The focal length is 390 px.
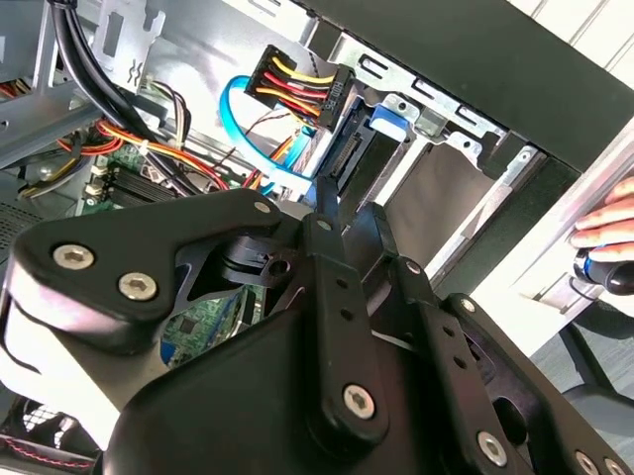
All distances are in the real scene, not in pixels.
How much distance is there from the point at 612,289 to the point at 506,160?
285 millimetres

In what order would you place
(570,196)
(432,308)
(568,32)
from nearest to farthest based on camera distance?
(432,308) < (568,32) < (570,196)

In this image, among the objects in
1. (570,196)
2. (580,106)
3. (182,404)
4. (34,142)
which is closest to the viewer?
(182,404)

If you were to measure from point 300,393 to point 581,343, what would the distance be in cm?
96.9

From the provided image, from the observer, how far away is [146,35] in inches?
9.70

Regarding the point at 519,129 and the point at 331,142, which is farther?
the point at 331,142

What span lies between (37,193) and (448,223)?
0.338 meters

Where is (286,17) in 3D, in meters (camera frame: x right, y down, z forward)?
(-0.011, -0.081, 0.145)

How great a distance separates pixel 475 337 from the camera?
0.109 metres

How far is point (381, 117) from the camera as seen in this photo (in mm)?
171

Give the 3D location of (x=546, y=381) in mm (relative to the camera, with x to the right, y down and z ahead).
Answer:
(58, 37, 97)

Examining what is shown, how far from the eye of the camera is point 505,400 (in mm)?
99

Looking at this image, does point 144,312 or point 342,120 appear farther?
point 342,120

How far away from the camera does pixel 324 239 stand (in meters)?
0.112

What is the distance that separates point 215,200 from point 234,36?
0.246m

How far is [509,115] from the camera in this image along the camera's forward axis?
157mm

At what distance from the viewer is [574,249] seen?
0.391 m

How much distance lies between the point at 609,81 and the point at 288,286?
149 mm

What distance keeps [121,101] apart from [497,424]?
242 mm

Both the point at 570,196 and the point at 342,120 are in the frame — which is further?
the point at 570,196

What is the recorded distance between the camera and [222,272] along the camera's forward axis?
0.106 metres

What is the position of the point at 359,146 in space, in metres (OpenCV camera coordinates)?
(0.021, -0.042, 0.187)

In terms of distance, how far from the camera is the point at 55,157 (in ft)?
1.101
